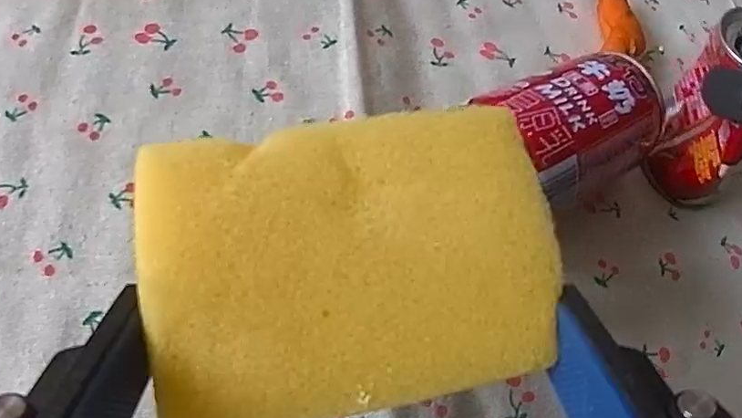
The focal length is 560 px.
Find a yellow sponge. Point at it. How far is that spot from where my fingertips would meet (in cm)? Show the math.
Where the fingertips would meet: pixel (347, 294), depth: about 13.1 cm
Yellow sponge: pixel (345, 267), depth: about 10.3 cm
Forward = object depth - fingertip depth = 10.3 - 13.1 = -2.8 cm
Right of the fingertips: about 0.0 cm
Down from the fingertips: about -1.3 cm
Total distance = sqrt(forward^2 + right^2 + down^2) = sqrt((-2.8)^2 + 0.0^2 + (-1.3)^2) = 3.1 cm
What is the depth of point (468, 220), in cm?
10.9
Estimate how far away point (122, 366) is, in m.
0.09
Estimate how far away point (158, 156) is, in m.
0.11
